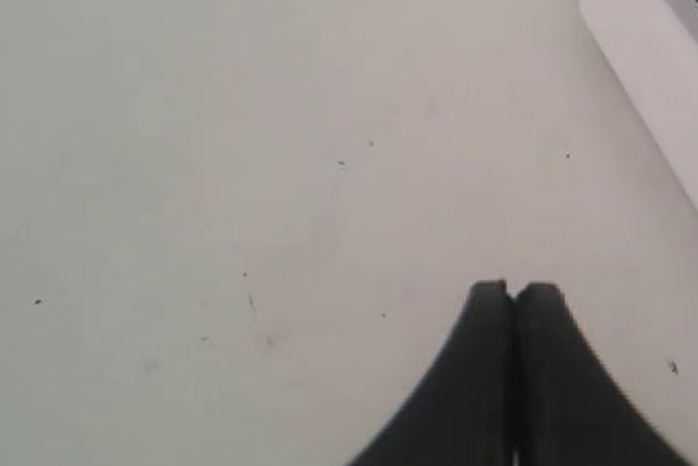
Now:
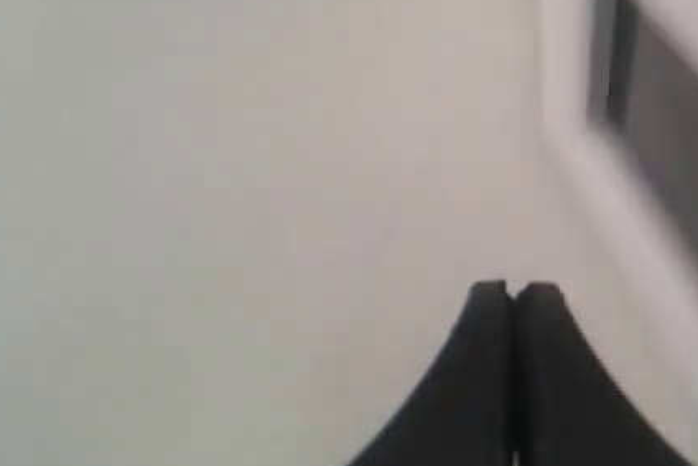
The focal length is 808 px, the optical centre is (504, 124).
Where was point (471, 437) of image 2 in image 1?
on the gripper
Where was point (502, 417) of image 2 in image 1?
on the gripper
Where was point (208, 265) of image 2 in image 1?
[77, 186]
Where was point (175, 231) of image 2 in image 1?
[40, 144]
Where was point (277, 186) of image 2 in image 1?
[193, 103]
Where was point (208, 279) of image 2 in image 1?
[73, 201]
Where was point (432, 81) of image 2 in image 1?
[410, 8]
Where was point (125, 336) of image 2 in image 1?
out of view
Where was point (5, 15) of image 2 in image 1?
out of view
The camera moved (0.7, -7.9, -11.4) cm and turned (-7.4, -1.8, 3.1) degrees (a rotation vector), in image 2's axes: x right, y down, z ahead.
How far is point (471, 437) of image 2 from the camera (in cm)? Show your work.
Same point in image 1: it moves with the camera, so can't triangulate
Depth: about 7.7 cm
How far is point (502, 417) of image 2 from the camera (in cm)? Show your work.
Same point in image 1: it moves with the camera, so can't triangulate
Depth: about 8.2 cm
